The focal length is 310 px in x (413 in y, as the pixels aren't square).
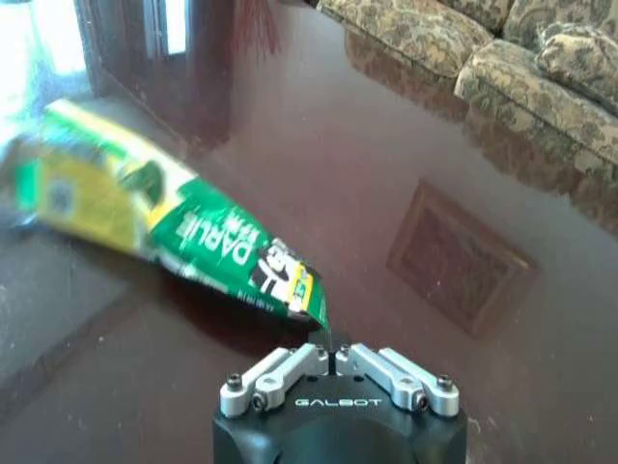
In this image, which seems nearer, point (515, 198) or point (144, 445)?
point (144, 445)

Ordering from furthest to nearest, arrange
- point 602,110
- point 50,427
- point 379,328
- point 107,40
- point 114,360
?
1. point 602,110
2. point 107,40
3. point 379,328
4. point 114,360
5. point 50,427

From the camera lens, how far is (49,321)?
8.24 inches

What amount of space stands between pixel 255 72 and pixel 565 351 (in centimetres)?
46.9

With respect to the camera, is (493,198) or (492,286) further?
(493,198)

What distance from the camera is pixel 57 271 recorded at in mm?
230

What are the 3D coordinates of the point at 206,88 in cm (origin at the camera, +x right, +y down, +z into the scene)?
(-14.5, -15.0, 42.4)

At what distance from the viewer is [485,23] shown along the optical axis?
51.96 inches

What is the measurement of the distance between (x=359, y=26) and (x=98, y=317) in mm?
1054

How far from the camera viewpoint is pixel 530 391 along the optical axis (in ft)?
0.87

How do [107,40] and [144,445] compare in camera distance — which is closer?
[144,445]

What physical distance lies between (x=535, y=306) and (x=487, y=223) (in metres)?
0.10

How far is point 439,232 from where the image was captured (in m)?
0.36

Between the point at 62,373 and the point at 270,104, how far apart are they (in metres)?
0.33

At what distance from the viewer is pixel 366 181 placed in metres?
0.39

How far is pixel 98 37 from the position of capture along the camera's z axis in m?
0.43

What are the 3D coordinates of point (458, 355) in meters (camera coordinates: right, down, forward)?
(0.125, 0.077, 0.268)

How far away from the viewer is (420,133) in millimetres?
505

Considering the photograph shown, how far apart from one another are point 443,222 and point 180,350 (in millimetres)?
305

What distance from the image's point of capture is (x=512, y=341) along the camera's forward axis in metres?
0.29

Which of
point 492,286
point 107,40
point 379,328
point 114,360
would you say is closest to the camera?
point 114,360

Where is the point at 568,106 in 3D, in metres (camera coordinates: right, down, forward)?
(0.712, -0.268, 0.870)

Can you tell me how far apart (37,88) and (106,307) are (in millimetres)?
253
